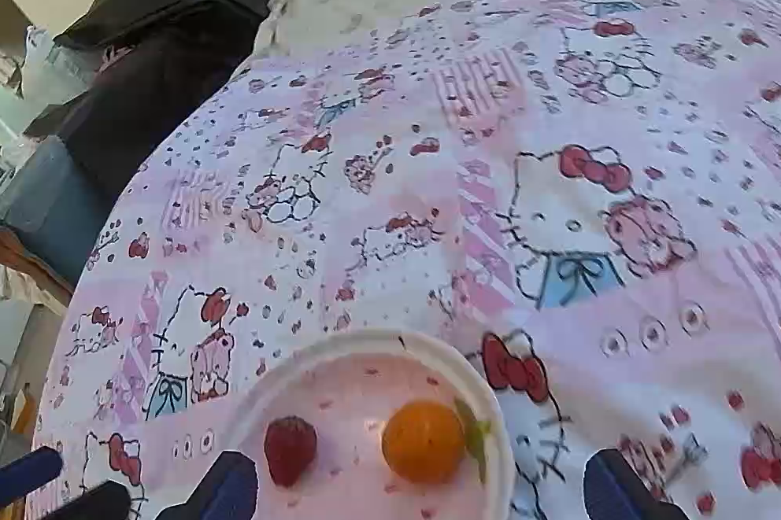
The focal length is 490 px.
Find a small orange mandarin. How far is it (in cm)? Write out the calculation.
Location: (423, 441)
Edges: (407, 403), (454, 474)
Apparent size = sqrt((454 - 407)^2 + (474 - 403)^2) = 85 px
Real size: about 4.4 cm
Distance from the camera = focal length * real size / apparent size = 490 * 4.4 / 85 = 25.4 cm
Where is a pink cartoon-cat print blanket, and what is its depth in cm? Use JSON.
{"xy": [715, 292], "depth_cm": 21.9}
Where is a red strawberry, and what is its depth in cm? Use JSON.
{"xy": [290, 449], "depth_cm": 27.7}
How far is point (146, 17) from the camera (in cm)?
81.9
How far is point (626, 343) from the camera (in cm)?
23.4
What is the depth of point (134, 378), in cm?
37.9
